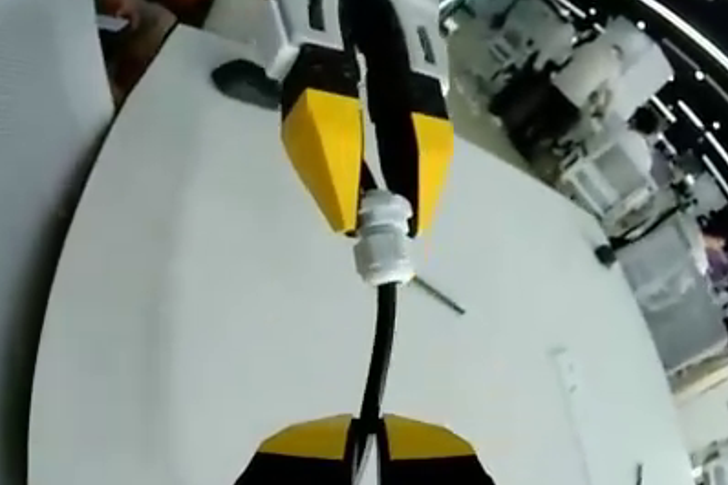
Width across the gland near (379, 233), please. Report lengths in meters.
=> 0.018m
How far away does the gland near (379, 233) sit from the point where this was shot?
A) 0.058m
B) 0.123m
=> B
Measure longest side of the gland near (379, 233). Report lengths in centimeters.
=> 3.1cm
